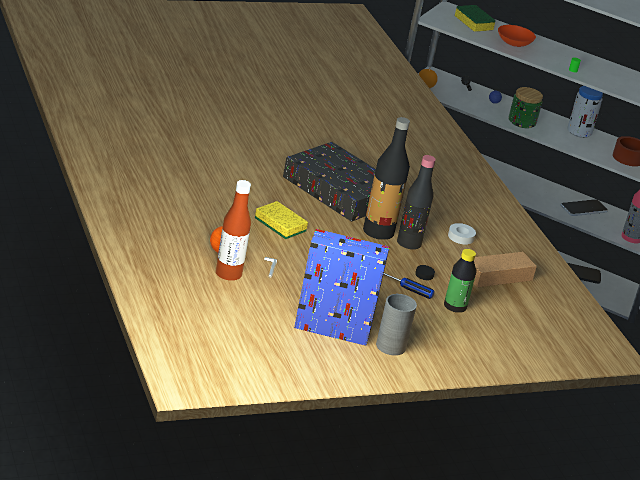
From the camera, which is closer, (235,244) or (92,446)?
(235,244)

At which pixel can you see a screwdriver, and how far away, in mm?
(415, 287), 3575 mm

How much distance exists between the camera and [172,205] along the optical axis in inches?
146.80

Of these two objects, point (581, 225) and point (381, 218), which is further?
point (581, 225)

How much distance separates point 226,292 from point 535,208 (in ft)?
5.33

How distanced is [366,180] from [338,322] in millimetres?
603

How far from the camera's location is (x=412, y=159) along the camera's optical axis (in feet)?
13.53

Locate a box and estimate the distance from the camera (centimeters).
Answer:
[503, 269], 365.7 centimeters

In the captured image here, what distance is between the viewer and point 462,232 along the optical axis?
3843 millimetres

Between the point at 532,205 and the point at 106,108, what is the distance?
1435 mm

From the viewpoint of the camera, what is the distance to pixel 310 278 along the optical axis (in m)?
3.32

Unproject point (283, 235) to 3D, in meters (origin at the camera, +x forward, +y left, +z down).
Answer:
(3.688, 0.085, -0.010)

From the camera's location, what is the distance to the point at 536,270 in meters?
3.76

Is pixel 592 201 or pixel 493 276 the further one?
pixel 592 201

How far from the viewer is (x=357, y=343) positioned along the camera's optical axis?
338.0 cm

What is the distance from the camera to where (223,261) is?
348.3 centimetres

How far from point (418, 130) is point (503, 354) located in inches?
39.30

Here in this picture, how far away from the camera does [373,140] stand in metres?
4.18

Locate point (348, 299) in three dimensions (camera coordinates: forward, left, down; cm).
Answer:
(332.9, -6.0, 12.5)
